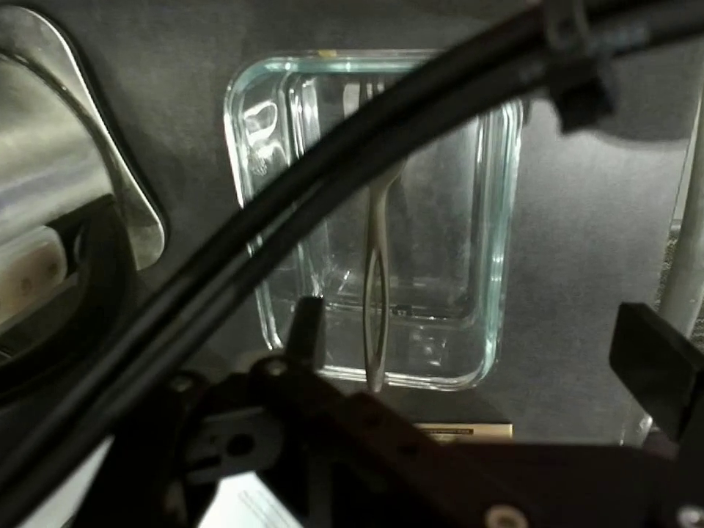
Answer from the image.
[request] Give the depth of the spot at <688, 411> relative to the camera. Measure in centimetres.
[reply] Depth: 12.2 cm.
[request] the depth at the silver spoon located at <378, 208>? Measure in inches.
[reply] 11.9 in.
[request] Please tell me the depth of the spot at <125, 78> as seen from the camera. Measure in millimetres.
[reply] It's 314 mm away.
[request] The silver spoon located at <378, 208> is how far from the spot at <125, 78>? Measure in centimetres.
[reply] Around 16.3 cm, point to point.
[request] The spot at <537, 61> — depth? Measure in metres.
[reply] Depth: 0.090 m.
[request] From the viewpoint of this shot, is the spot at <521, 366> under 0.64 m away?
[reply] yes
